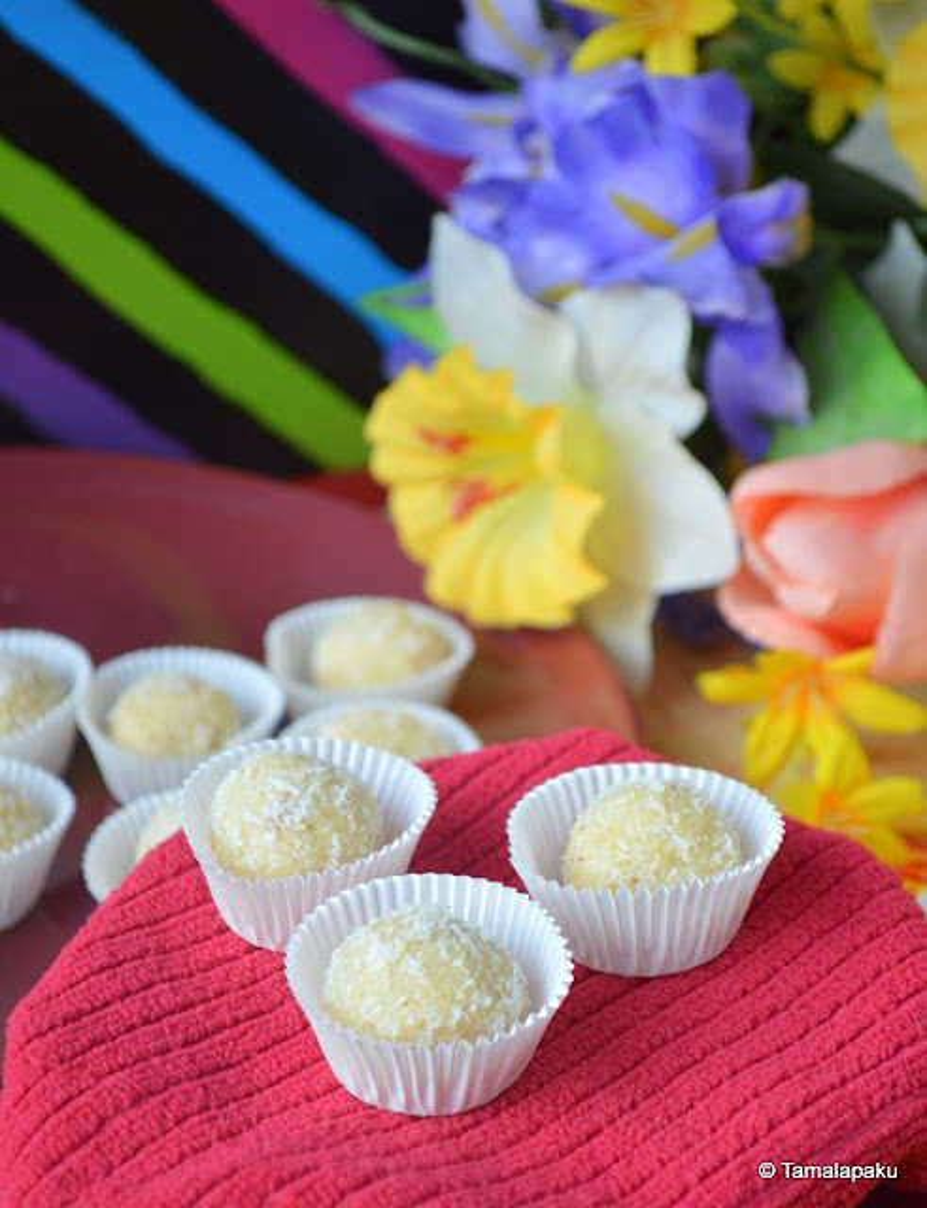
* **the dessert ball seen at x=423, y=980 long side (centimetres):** 3
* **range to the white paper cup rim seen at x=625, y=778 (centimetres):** 41
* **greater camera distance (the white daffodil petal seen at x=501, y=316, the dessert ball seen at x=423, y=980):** white daffodil petal
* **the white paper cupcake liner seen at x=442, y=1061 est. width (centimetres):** 4
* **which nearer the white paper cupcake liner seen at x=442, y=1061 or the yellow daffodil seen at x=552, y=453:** white paper cupcake liner
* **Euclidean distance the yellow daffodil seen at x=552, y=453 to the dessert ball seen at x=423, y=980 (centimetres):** 19
